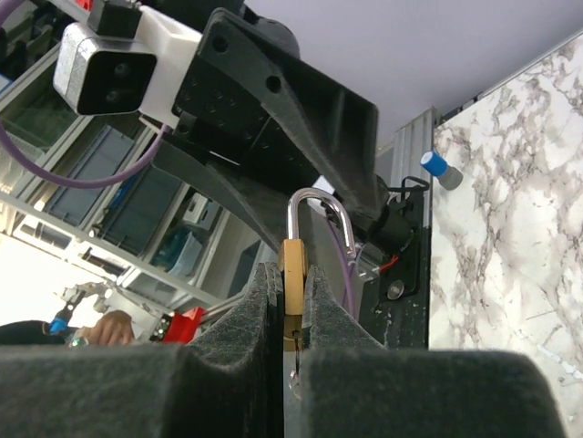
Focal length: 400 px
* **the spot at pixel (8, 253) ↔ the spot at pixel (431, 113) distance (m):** 2.31
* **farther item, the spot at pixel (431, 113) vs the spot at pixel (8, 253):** spot at pixel (8, 253)
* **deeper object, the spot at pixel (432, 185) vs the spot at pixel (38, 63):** spot at pixel (38, 63)
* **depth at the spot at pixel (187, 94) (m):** 0.22
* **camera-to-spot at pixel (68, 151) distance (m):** 2.13
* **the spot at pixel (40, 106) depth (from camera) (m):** 2.22
